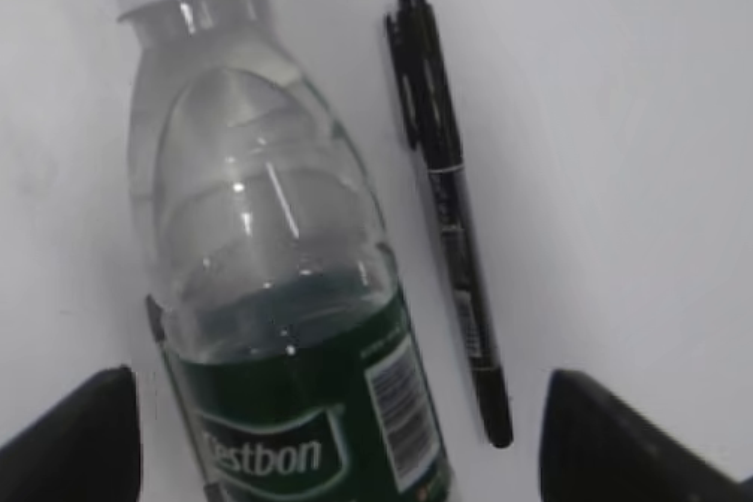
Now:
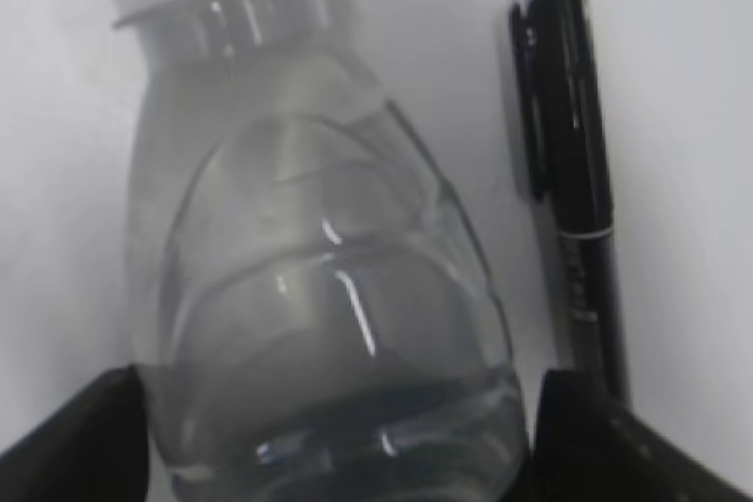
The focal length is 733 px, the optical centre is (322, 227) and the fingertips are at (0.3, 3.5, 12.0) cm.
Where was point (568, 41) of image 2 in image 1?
[422, 36]
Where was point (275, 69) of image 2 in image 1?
[222, 42]
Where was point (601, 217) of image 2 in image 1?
[454, 156]
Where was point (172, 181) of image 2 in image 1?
[157, 109]
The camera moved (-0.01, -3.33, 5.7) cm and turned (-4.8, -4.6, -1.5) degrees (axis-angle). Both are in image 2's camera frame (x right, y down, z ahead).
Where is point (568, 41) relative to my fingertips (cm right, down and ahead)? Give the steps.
In image 1: (422, 36)
Lens distortion: small
With the camera's turn undone = (422, 36) rotated by (4.8, 4.6, 1.5) degrees = (492, -31)
Shift in x = 492 − 568 = -76 px
Pixels from centre = 492 − 322 = 170 px
Depth = (focal length × move right − pixels from centre × move ahead) ÷ shift = (733 × (-0.01) − 170 × 5.7) ÷ (-76) = (-7.33 − 969) ÷ (-76) = -976.33 ÷ (-76) = 12.8 cm
Right of the camera = (x − centre x) × depth ÷ focal length = (568 − 322) × 12.8 ÷ 733 = 4.3 cm
Down from the camera = (y − centre y) × depth ÷ focal length = (41 − 227) × 12.8 ÷ 733 = -3.2 cm
From the fingertips = (right, down, depth) − fingertips = (4.3, -3.2, 12.8) − (0.3, 3.5, 12.0) = (4.0, -6.7, 0.8) cm
Is that point where the fingertips would close? no
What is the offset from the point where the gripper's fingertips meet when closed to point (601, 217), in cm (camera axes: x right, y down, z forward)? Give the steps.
In image 1: (454, 156)
Lens distortion: small
With the camera's turn undone = (454, 156) rotated by (4.8, 4.6, 1.5) degrees = (520, 96)
Shift in y = 96 − 217 = -121 px
Pixels from centre = 96 − 227 = -131 px
Depth = (focal length × move down − pixels from centre × move ahead) ÷ shift = (733 × (-3.33) − (-131) × 5.7) ÷ (-121) = (-2440.89 − (-746.7)) ÷ (-121) = -1694.19 ÷ (-121) = 14.0 cm
Right of the camera = (x − centre x) × depth ÷ focal length = (601 − 322) × 14.0 ÷ 733 = 5.3 cm
Down from the camera = (y − centre y) × depth ÷ focal length = (217 − 227) × 14.0 ÷ 733 = -0.2 cm
From the fingertips = (right, down, depth) − fingertips = (5.3, -0.2, 14.0) − (0.3, 3.5, 12.0) = (5.0, -3.7, 2.0) cm
Is that point where the fingertips would close? no
